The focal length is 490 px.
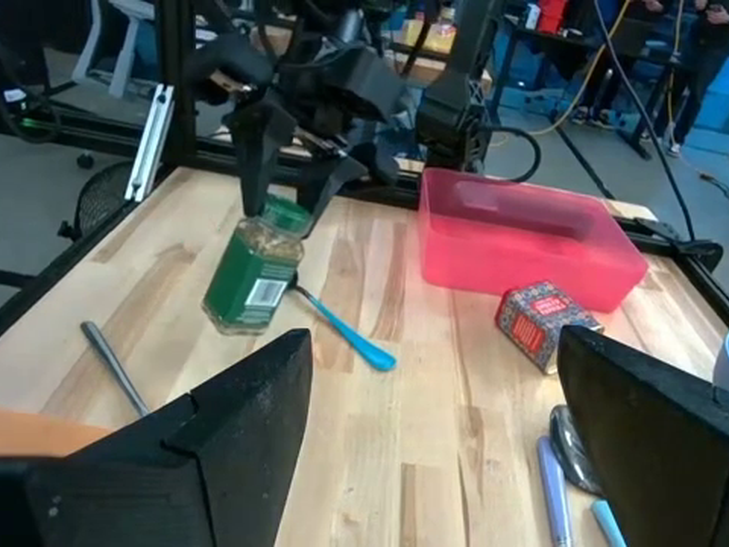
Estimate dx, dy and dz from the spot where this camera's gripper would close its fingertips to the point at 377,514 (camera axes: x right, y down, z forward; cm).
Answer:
(-0.9, 14.0, 21.5)

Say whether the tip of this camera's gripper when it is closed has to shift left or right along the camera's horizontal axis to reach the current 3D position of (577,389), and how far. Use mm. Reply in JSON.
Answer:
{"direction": "right", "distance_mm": 30}

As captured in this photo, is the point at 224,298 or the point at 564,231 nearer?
the point at 224,298

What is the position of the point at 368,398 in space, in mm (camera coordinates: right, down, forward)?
(4, 102, 403)

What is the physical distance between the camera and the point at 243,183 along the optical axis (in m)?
0.361

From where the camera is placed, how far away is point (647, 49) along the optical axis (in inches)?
134.99

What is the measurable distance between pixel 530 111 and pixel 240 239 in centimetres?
446.3

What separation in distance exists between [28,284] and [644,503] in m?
0.493

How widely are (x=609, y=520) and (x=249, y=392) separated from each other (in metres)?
0.353

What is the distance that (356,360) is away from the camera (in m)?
0.436

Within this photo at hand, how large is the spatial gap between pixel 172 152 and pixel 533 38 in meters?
3.600

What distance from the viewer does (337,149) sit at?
16.11 inches

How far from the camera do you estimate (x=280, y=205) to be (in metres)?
0.359

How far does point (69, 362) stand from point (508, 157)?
10.365 feet

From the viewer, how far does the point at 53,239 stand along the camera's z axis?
6.021 feet

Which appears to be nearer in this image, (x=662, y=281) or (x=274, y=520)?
(x=274, y=520)

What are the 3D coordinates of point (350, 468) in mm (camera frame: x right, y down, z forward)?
(-9, 137, 349)

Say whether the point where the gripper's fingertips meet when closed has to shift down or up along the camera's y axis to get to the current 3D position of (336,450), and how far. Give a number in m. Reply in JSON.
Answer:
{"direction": "down", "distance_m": 0.110}

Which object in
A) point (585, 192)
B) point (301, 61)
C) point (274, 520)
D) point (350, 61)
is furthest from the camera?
point (585, 192)

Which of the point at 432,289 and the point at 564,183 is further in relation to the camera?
the point at 564,183

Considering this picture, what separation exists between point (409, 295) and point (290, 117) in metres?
0.240

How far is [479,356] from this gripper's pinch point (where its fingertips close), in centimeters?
37.3

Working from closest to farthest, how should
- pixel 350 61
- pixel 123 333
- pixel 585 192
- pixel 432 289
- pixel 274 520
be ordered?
pixel 274 520 → pixel 350 61 → pixel 123 333 → pixel 432 289 → pixel 585 192

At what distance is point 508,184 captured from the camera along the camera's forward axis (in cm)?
66.6

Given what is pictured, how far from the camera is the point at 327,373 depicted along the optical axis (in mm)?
419

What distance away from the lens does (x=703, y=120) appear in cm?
445.1

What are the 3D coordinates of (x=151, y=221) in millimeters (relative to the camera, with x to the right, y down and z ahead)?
(-235, -58, 564)
